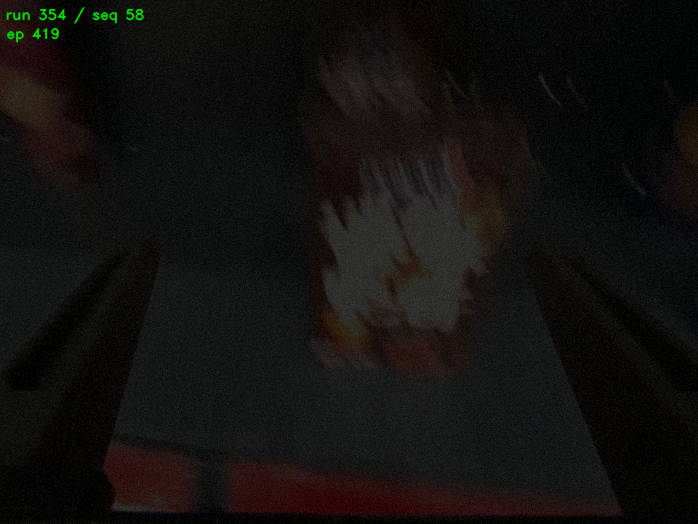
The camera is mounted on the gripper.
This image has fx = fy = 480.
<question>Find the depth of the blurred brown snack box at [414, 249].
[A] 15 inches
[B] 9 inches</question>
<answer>[B] 9 inches</answer>
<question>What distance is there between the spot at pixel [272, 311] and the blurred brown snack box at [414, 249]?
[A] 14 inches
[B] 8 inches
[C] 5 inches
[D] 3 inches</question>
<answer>[C] 5 inches</answer>
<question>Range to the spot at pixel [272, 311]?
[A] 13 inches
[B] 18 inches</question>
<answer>[A] 13 inches</answer>
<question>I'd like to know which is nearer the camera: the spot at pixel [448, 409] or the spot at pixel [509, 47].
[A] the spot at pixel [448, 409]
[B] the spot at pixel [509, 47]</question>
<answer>[A] the spot at pixel [448, 409]</answer>
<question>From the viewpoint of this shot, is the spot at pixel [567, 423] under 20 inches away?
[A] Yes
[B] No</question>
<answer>[A] Yes</answer>
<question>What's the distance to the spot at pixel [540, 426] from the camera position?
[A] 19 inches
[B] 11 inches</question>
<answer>[B] 11 inches</answer>
